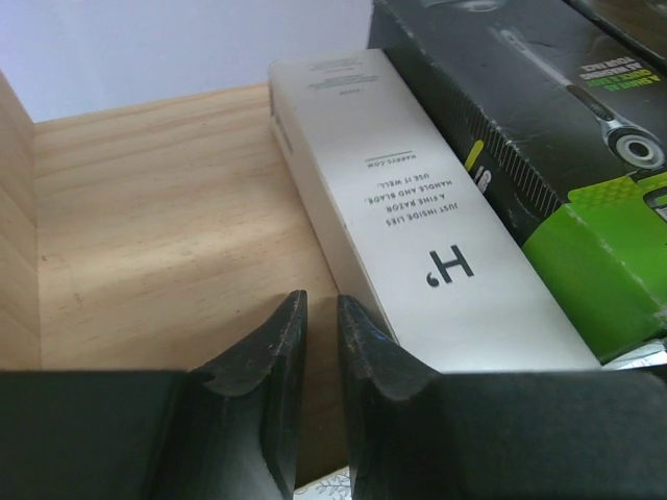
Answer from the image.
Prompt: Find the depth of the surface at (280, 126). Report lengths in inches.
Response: approximately 7 inches

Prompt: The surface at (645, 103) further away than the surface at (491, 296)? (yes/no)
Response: yes

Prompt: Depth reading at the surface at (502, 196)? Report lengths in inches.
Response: approximately 6 inches

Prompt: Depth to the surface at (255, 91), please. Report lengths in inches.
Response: approximately 9 inches

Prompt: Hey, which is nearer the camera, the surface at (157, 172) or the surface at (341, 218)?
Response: the surface at (341, 218)

